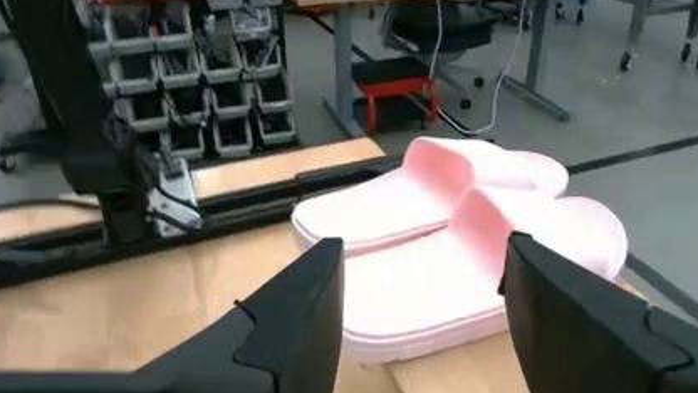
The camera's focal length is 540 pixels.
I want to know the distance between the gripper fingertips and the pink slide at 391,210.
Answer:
approx. 12.7 in
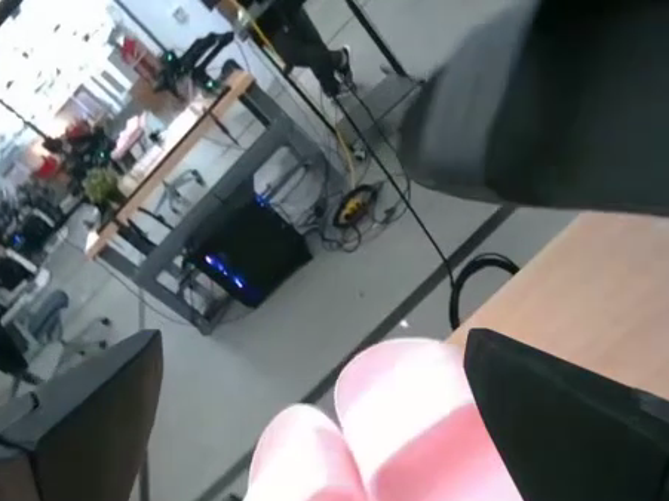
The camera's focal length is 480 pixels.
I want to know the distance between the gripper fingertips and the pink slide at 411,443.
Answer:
approx. 6.6 in
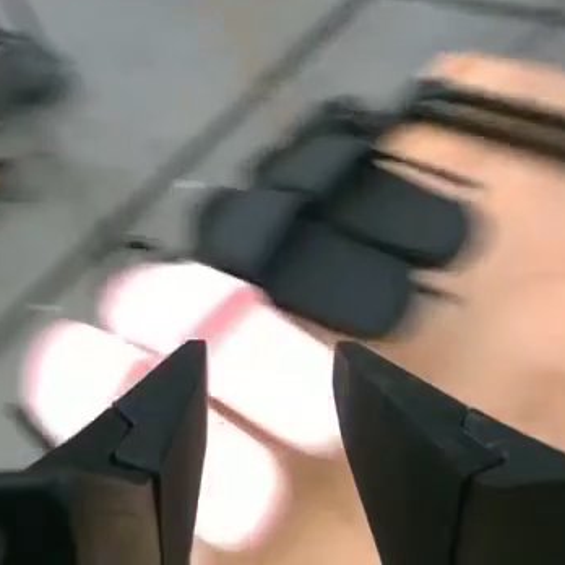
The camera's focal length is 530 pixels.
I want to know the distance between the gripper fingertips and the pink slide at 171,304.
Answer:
approx. 13.8 in
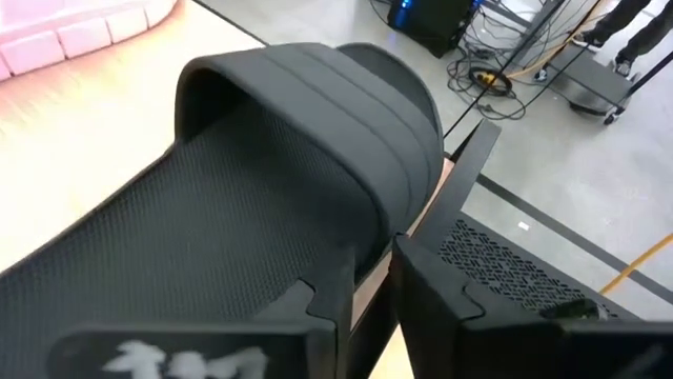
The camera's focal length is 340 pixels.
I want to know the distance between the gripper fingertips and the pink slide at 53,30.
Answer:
approx. 7.3 in
